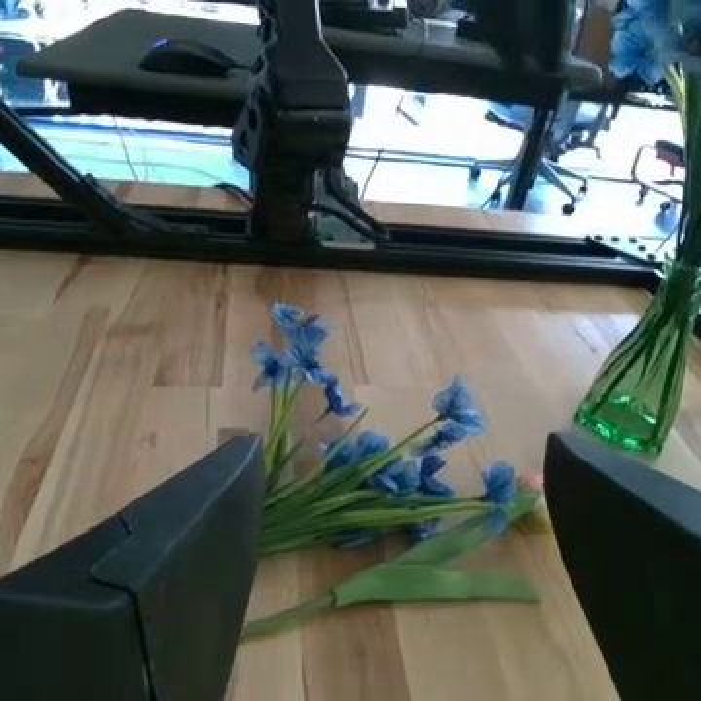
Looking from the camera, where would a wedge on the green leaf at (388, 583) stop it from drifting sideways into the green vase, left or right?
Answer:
Right
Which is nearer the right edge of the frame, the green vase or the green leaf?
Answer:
The green vase
